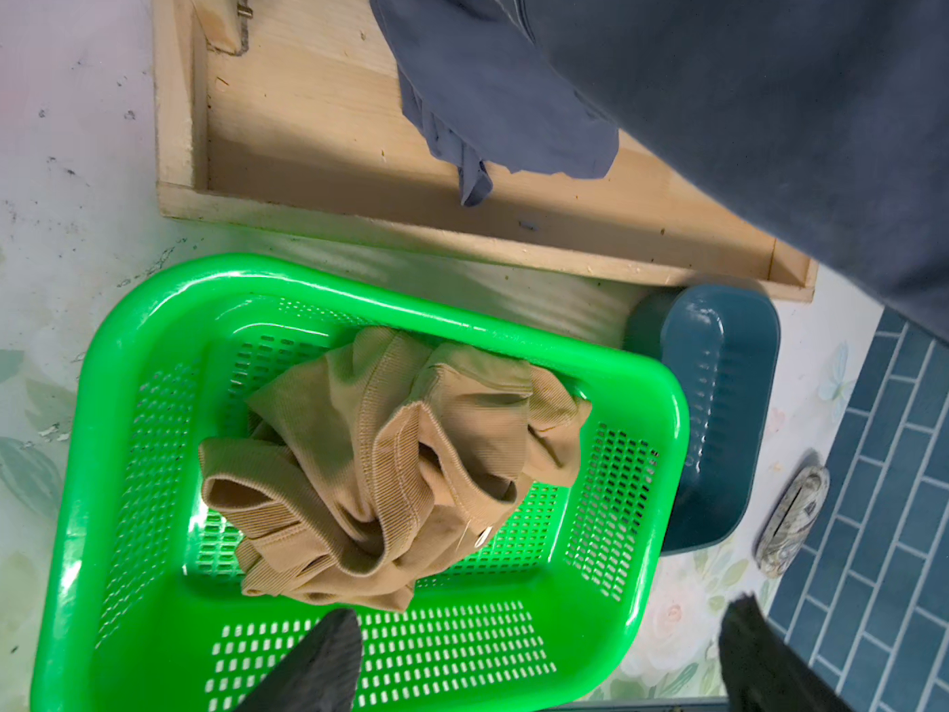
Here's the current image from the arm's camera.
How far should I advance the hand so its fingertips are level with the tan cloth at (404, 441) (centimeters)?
16
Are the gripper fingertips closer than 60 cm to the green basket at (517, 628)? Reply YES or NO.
YES
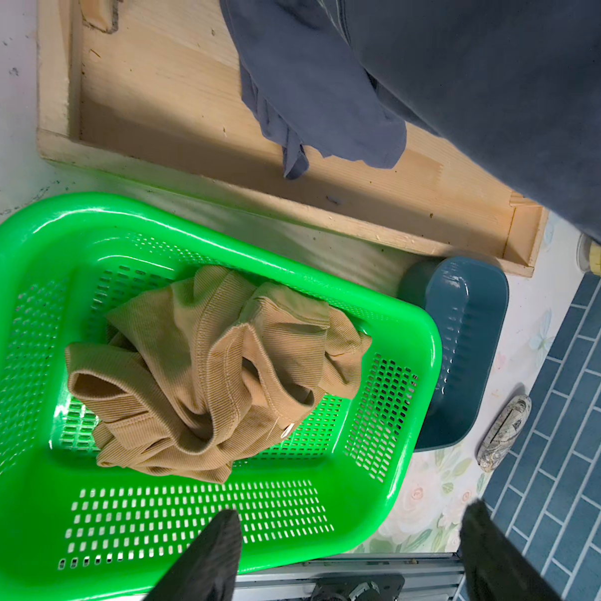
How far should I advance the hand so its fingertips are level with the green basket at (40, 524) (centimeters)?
10
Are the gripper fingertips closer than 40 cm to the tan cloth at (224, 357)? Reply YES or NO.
YES
